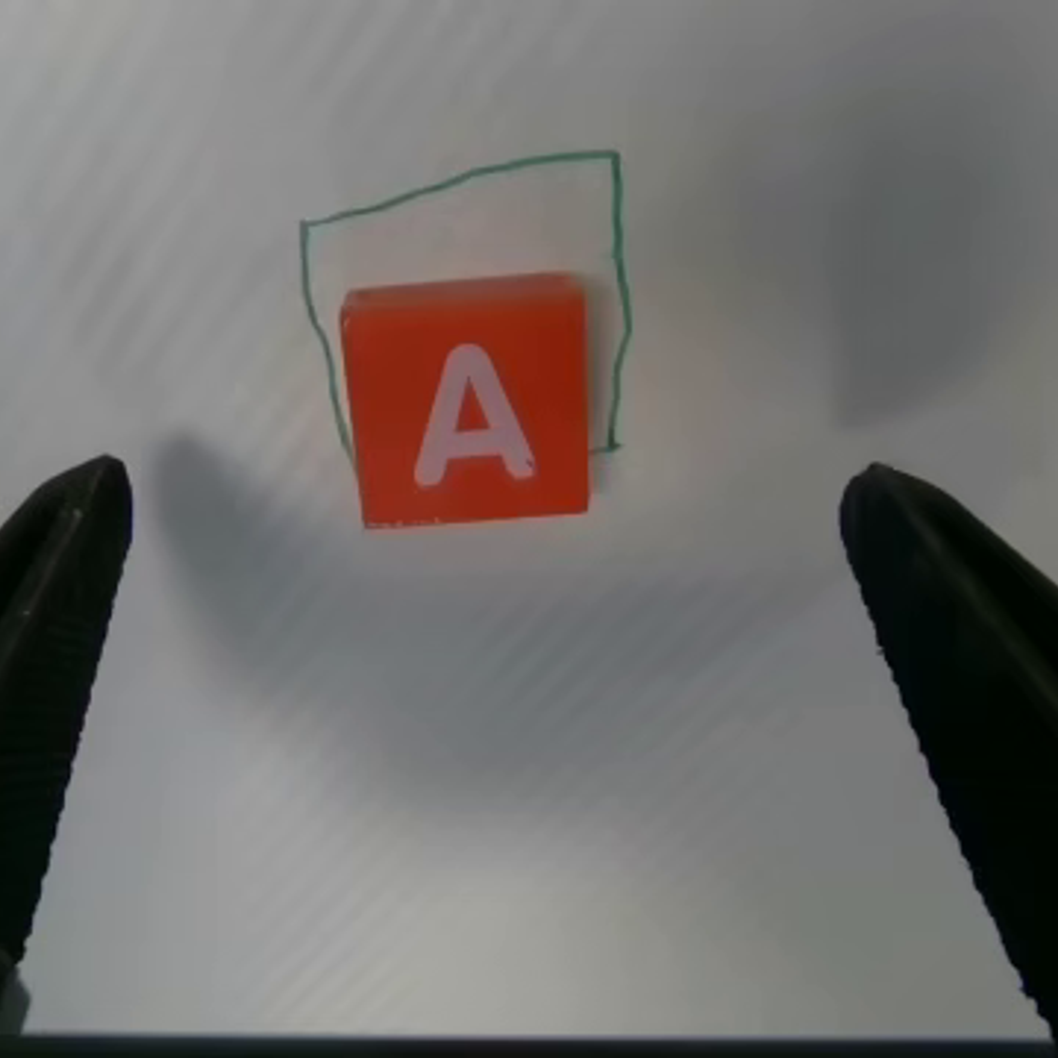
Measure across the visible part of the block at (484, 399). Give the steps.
Physical size: about 2.9 cm
Opposite edges: (352, 410), (586, 391)
Size in the image = sqrt((586 - 352)^2 + (410 - 391)^2) = 235 px
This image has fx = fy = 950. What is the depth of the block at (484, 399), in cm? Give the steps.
Depth = focal length * physical size / size in the image = 950 * 2.9 / 235 = 11.7 cm
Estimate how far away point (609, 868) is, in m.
0.165
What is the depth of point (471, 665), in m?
0.150
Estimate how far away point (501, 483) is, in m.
0.122
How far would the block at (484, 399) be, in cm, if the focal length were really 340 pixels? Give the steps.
Depth = focal length * physical size / size in the image = 340 * 2.9 / 235 = 4.2 cm
